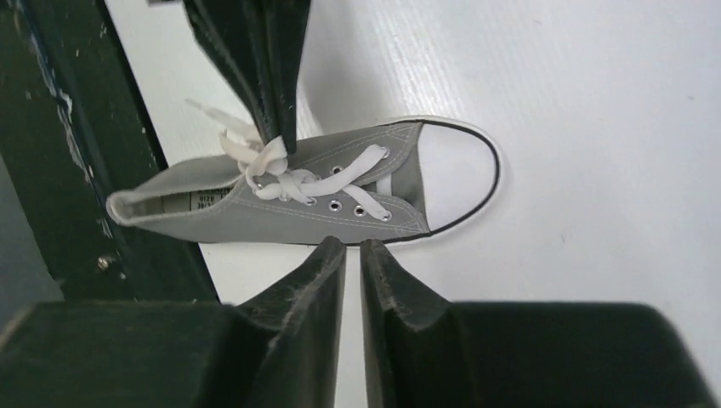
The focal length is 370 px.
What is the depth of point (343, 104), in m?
0.280
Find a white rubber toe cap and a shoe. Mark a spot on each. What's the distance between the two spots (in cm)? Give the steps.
White rubber toe cap: at (457, 157), depth: about 23.1 cm
Shoe: at (386, 182), depth: about 23.7 cm
Difference across the image: about 4.7 cm
Depth difference = 23.7 - 23.1 = 0.6 cm
Distance = sqrt(difference across the image^2 + depth difference^2) = sqrt(4.7^2 + 0.6^2) = 4.7 cm
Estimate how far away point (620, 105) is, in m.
0.256
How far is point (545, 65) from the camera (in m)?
0.260
